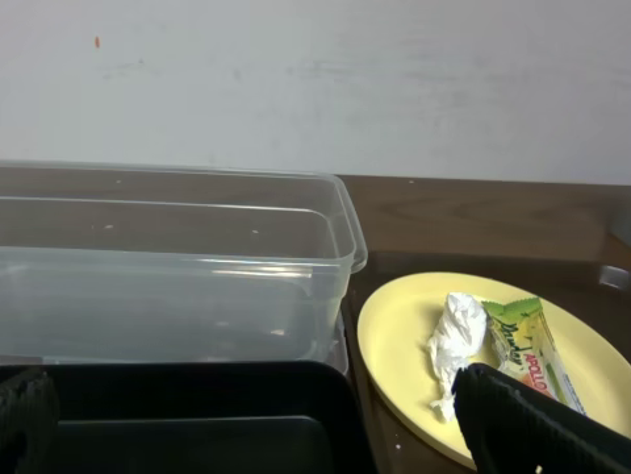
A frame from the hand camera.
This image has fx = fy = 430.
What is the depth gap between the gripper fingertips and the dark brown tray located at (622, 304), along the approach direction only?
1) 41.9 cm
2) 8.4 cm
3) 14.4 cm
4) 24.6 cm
4)
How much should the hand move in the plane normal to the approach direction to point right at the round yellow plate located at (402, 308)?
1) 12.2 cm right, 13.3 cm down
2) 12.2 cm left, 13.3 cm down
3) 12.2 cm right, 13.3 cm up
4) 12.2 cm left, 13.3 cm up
1)
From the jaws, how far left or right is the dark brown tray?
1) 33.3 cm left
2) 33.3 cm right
2)
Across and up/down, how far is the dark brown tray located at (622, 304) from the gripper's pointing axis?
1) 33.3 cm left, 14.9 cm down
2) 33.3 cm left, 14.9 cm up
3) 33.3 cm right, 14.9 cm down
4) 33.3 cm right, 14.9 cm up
3)
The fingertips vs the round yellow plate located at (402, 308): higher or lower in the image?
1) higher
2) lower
2)
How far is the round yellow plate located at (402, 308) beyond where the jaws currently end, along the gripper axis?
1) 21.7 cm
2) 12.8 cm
1)
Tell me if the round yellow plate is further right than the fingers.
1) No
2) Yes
2)
